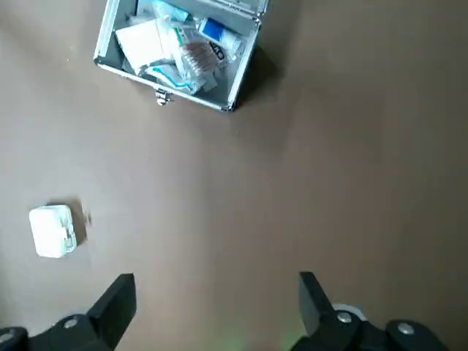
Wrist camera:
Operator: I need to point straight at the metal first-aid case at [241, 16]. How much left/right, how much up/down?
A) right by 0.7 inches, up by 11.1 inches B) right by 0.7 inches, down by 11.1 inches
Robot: A)
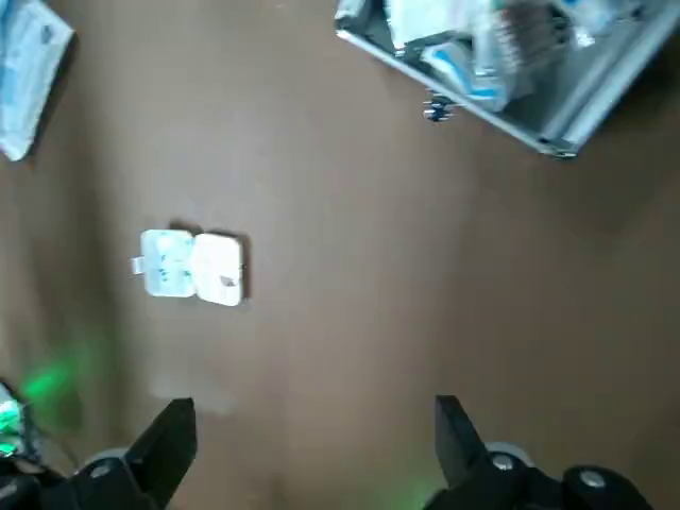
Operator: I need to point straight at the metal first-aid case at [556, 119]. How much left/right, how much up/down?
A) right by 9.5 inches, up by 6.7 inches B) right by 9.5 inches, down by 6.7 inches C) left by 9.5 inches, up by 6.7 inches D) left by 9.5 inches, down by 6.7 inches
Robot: A)
